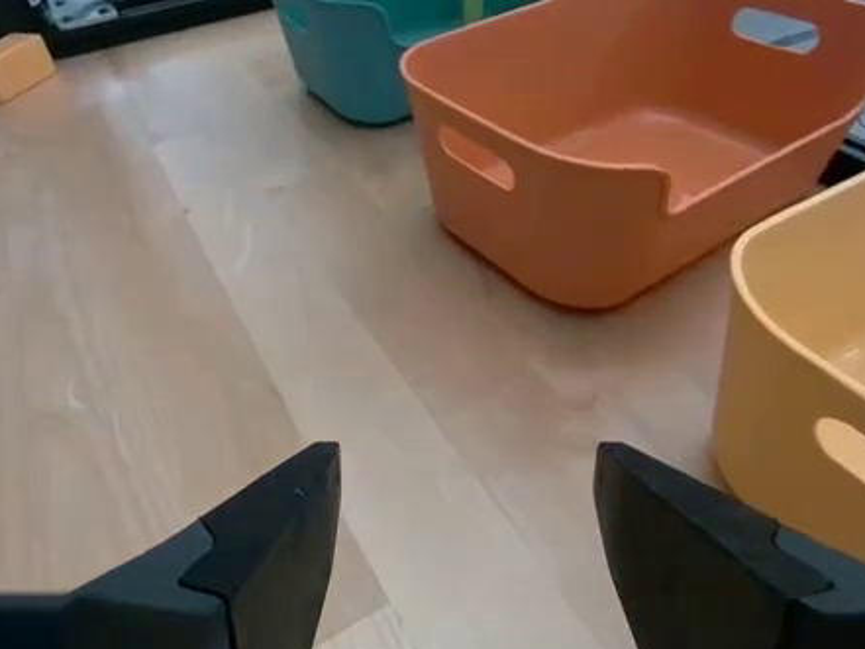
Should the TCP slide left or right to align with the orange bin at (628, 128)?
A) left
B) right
B)
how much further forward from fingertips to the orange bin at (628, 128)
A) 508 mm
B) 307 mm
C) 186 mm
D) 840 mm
B)
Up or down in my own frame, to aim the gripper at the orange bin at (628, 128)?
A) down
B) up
B)
